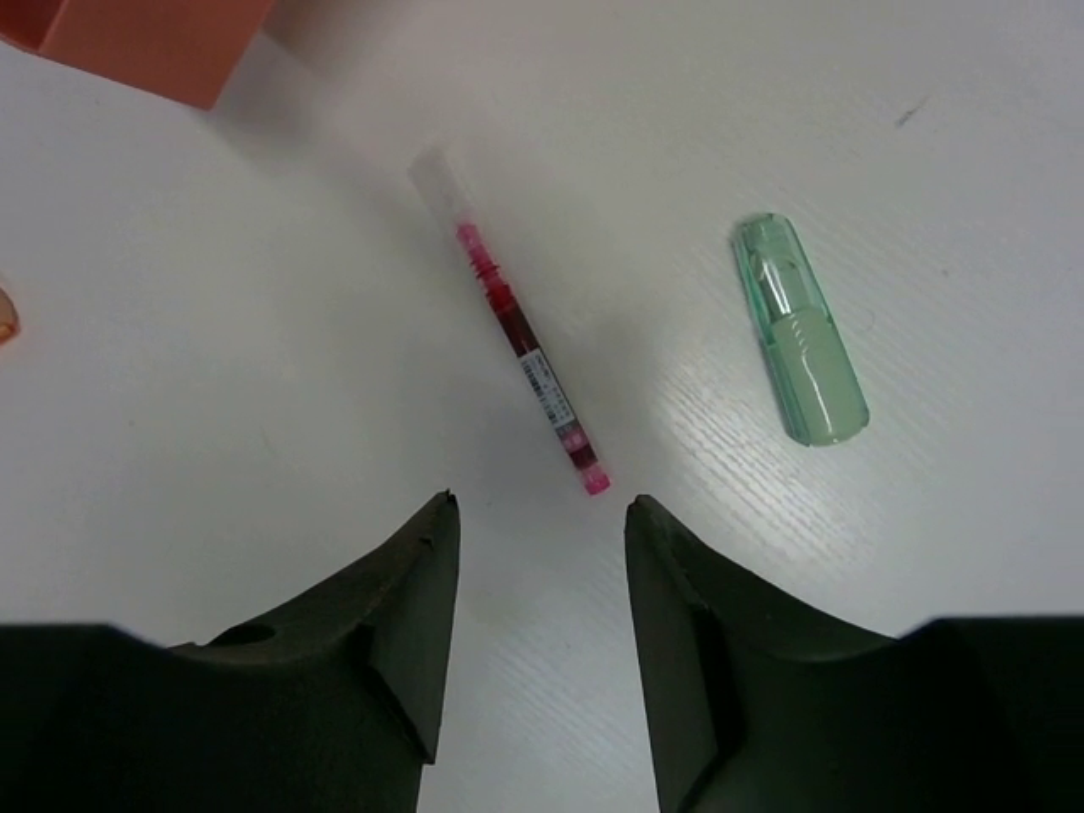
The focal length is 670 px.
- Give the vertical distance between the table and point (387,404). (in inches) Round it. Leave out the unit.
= 0
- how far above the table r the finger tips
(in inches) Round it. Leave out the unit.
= 4
